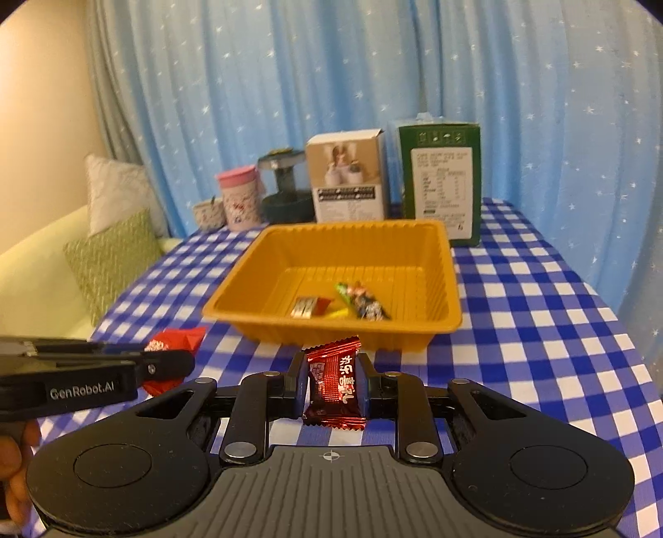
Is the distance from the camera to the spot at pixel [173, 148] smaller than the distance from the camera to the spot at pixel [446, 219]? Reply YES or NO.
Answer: NO
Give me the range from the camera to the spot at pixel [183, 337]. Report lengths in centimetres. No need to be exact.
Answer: 19 cm
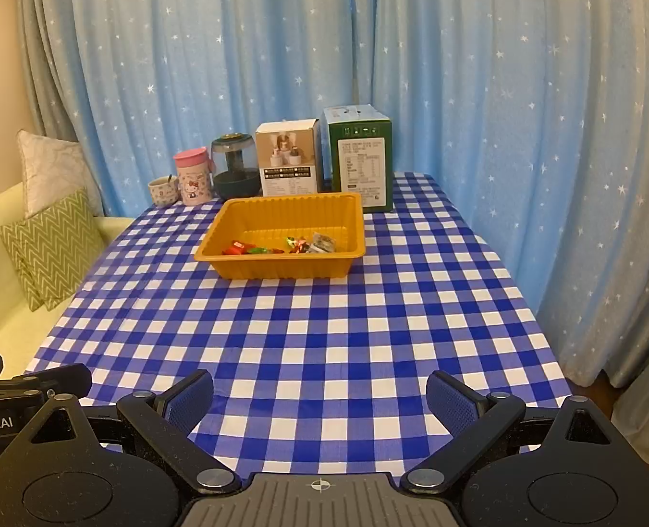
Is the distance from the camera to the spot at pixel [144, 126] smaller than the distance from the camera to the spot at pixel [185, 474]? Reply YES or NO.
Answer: NO
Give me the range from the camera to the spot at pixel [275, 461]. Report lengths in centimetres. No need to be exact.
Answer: 32 cm
